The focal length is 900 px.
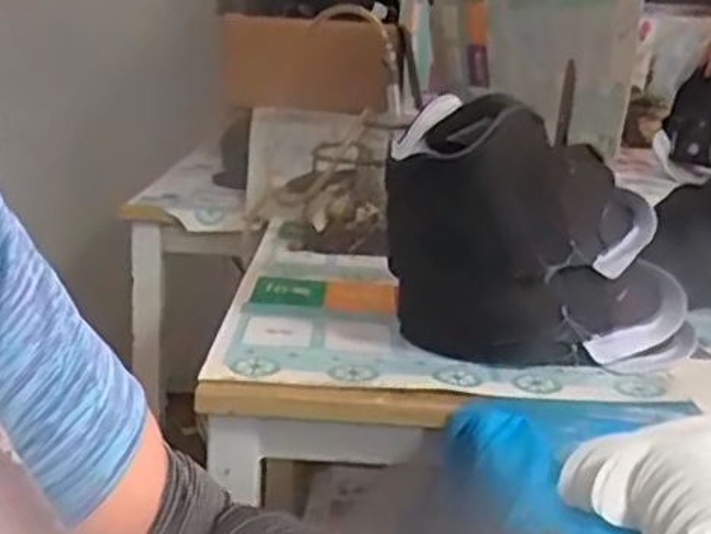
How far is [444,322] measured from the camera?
788mm

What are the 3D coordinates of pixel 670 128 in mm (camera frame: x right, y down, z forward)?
(564, -248, 1598)

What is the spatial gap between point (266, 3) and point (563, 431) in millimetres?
1166

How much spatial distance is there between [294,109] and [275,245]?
1.890ft

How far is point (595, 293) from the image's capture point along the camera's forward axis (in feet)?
2.601

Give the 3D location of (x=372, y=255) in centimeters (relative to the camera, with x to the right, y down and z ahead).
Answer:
(1.9, -1.3, 103.0)

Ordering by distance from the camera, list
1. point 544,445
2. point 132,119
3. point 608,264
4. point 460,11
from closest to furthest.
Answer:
point 544,445
point 608,264
point 460,11
point 132,119

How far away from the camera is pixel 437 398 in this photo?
0.698 m

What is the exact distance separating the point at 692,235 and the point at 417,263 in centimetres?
40.6

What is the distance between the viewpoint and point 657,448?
560 mm

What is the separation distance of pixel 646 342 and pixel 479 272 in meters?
0.179

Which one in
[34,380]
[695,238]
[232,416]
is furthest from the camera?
[695,238]

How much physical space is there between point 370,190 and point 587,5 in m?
0.347

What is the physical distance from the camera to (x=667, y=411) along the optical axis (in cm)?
70.0

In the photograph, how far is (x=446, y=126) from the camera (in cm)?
75.4

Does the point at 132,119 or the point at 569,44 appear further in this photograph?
the point at 132,119

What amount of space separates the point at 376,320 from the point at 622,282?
0.230 metres

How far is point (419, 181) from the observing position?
0.742m

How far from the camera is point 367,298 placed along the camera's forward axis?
3.103 feet

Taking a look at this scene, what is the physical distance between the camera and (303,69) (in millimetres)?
1571

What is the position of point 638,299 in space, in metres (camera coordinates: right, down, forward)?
(0.259, 0.030, 0.816)

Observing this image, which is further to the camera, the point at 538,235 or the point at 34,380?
the point at 538,235

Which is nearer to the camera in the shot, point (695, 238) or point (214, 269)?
point (695, 238)
